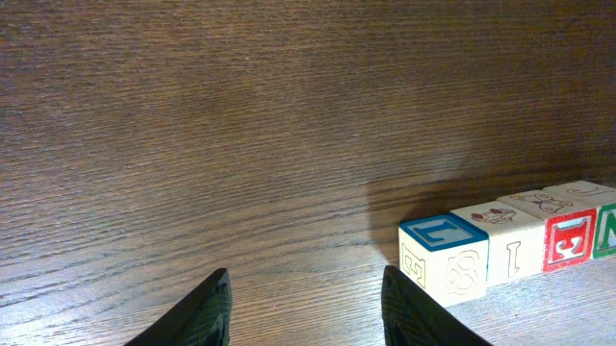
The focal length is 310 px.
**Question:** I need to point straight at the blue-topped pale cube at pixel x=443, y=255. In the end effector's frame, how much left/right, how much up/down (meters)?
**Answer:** Right: 0.060m, down: 0.020m

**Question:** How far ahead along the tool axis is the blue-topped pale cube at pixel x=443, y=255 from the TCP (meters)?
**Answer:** Roughly 0.037m

